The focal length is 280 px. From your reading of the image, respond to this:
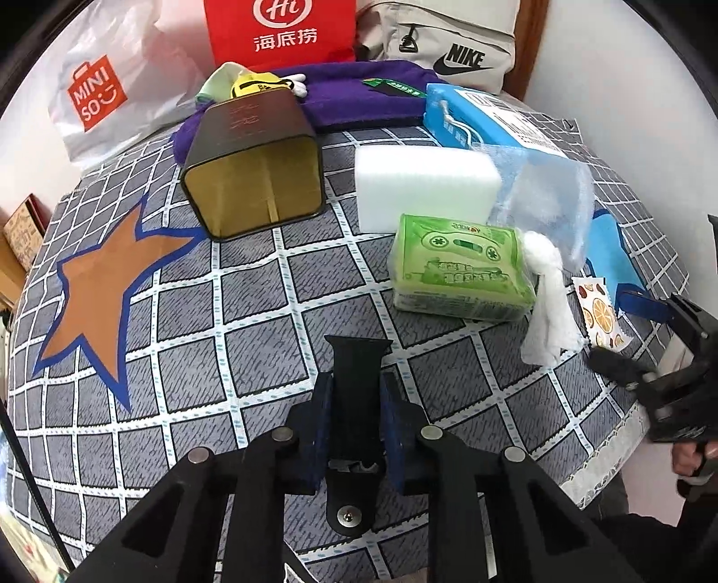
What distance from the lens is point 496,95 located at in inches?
15.44

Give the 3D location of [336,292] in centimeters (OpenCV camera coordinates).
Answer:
(-1.0, -1.0, 14.7)

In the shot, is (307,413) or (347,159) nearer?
(307,413)

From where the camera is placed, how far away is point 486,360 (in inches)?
5.25

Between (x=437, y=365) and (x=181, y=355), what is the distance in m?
0.13

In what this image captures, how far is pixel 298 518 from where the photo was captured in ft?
0.30

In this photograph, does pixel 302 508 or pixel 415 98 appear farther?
pixel 415 98

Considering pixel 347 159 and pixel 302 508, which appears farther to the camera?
pixel 347 159

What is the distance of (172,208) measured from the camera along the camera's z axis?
0.565ft

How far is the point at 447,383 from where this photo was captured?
127 mm

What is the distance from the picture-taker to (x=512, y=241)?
0.450 feet

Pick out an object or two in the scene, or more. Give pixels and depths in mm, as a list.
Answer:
- open tin (256, 179): 136 mm
- black strap (357, 372): 123 mm
- checked bedspread (269, 287): 147 mm

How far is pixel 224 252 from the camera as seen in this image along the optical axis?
159 mm

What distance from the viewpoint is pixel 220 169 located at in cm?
12.1

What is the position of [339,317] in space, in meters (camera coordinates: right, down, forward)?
(-0.007, 0.003, 0.140)

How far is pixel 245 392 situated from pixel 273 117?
0.16 metres

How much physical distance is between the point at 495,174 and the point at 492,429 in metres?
0.13
